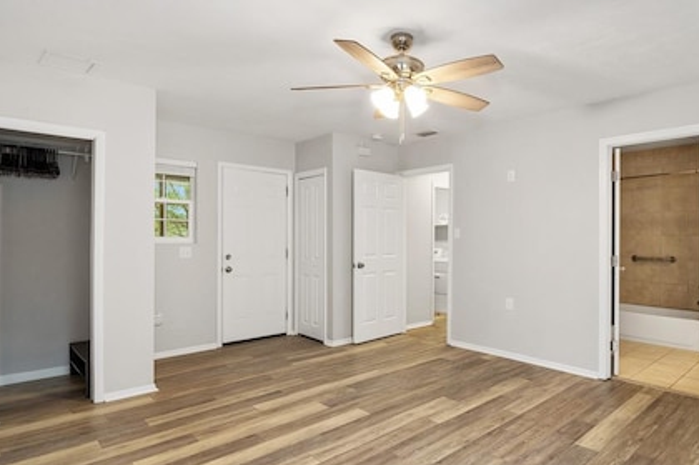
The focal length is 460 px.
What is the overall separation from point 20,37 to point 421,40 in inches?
96.2

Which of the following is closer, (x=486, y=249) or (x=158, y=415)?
(x=158, y=415)

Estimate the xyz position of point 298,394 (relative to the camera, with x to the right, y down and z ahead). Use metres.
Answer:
(-0.38, 1.31, 3.78)

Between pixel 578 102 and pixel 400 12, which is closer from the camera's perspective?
pixel 400 12

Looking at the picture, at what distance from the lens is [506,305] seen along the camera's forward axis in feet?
15.3

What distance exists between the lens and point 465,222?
5.14 metres

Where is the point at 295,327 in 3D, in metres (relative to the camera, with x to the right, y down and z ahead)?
(-0.65, 1.23, 6.06)

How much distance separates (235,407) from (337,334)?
6.53ft

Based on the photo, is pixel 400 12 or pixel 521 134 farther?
pixel 521 134

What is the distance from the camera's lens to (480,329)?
4942 mm

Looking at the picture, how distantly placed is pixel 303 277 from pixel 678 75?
4420mm

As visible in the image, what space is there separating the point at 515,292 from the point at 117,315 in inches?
141

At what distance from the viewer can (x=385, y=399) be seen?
11.7 feet

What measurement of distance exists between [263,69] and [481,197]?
265cm

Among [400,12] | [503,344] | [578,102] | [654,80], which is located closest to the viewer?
[400,12]

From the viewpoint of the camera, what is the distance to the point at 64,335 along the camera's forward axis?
4.77 metres

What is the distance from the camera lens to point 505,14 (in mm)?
2462

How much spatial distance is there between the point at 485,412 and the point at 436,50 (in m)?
2.52

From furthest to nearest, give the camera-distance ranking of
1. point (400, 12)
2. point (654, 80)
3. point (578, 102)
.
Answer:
point (578, 102) → point (654, 80) → point (400, 12)

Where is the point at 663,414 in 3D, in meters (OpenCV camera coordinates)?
(2.27, 1.31, 3.00)

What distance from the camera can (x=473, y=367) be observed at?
4.34 metres

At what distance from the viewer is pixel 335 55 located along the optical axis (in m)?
3.16

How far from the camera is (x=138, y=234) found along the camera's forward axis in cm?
397
